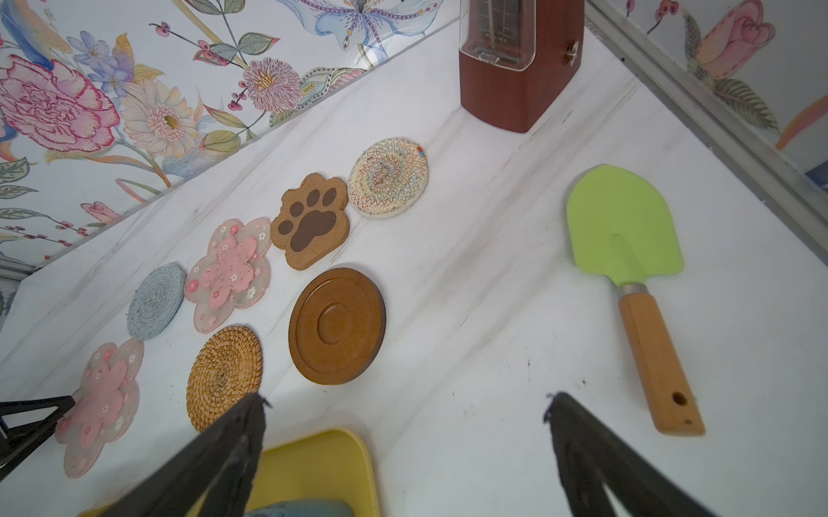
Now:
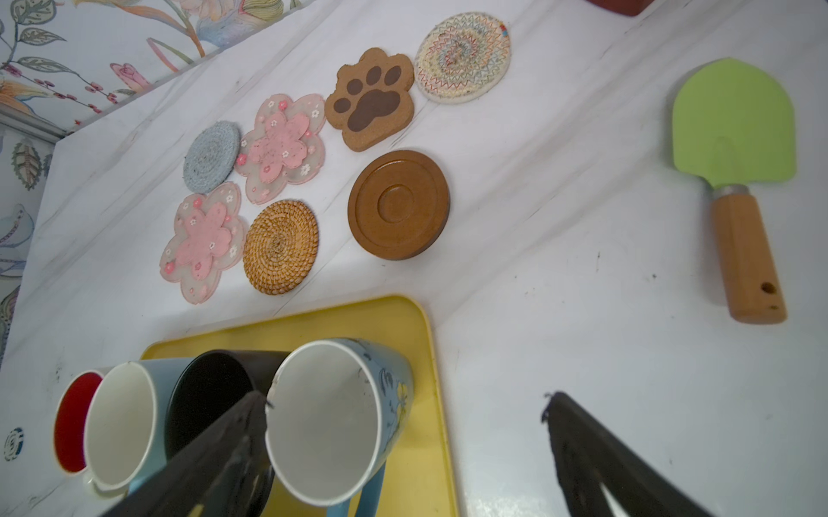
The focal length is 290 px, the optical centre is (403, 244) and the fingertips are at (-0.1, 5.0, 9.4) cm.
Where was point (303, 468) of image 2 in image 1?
out of view
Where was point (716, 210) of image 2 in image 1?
[622, 310]
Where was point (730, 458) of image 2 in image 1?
out of view
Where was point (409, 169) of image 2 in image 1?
[345, 287]
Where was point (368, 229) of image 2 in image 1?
[308, 353]
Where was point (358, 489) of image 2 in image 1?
out of view
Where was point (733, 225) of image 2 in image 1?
[637, 328]
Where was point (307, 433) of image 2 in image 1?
out of view
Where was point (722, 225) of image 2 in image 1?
[630, 326]
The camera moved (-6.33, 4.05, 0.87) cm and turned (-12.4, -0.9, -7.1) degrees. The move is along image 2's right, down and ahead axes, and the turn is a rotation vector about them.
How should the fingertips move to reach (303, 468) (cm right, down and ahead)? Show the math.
Same point in image 1: out of view, so can't triangulate
Depth by eye ~ 17.6 cm
Right of the camera ~ -6.0 cm
Down from the camera ~ 12.8 cm
From the fingertips = (right, down, depth) - fingertips = (-6.0, 12.8, 17.6) - (-0.1, 5.0, 9.4) = (-5.9, 7.8, 8.2) cm
If I closed now, would that point be between the fingertips? no
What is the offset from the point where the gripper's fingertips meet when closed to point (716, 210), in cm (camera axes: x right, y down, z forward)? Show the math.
Same point in image 1: (622, 310)
Lens distortion: small
Without the rotation = (622, 310) rotated by (12.4, 0.9, 7.1) degrees = (616, 273)
Disparity in x = 616 - 716 = -100 px
Pixels from centre = 616 - 403 = 213 px
Depth = (focal length * move right - pixels from centre * move ahead) / disparity = (290 * (-6.33) - 213 * 0.87) / (-100) = (-1835.7 - 185.31) / (-100) = -2021.01 / (-100) = 20.2 cm
Right of the camera ~ 21.9 cm
Down from the camera ~ -2.2 cm
From the fingertips = (right, down, depth) - fingertips = (21.9, -2.2, 20.2) - (-0.1, 5.0, 9.4) = (22.0, -7.2, 10.8) cm
If I closed now, would that point be between the fingertips? no
